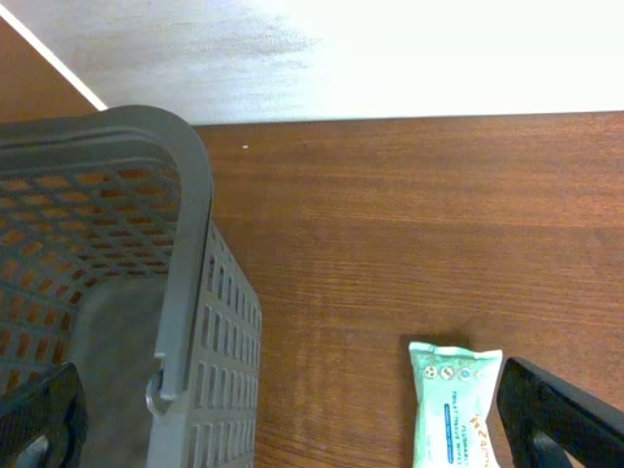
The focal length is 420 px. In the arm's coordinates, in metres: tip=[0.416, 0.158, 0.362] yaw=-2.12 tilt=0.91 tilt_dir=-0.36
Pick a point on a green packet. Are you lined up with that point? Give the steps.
Green packet: at (455, 371)
Where the gripper would land, going straight down: (378, 419)
Offset right in the image ~ 0.076 m
Offset up in the image ~ 0.042 m
Image right, in the arm's axes = (cos(yaw), sin(yaw)) = (cos(-2.12), sin(-2.12)) = (-0.522, -0.853)
Image up, in the arm's axes = (-sin(yaw), cos(yaw)) = (0.853, -0.522)
Move = offset right * image right + offset up * image up = 0.076 * (-0.522, -0.853) + 0.042 * (0.853, -0.522) = (-0.004, -0.087) m
Target = tip + move = (0.416, 0.158) + (-0.004, -0.087) = (0.412, 0.071) m
Length of the move = sqrt((-0.004)**2 + (-0.087)**2) = 0.087 m
Lined up (within 0.02 m)? 0.087 >= 0.02, so no
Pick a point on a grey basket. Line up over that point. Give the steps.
Grey basket: at (53, 255)
Where the gripper would land, going straight down: (378, 419)
Offset right in the image ~ -0.327 m
Offset up in the image ~ 0.157 m
Image right, in the arm's axes = (cos(yaw), sin(yaw)) = (cos(-2.12), sin(-2.12)) = (-0.522, -0.853)
Image up, in the arm's axes = (-sin(yaw), cos(yaw)) = (0.853, -0.522)
Move = offset right * image right + offset up * image up = -0.327 * (-0.522, -0.853) + 0.157 * (0.853, -0.522) = (0.305, 0.197) m
Target = tip + move = (0.416, 0.158) + (0.305, 0.197) = (0.721, 0.355) m
Length of the move = sqrt(0.305**2 + 0.197**2) = 0.363 m
Lined up before moving (within 0.02 m)? 0.363 >= 0.02, so no
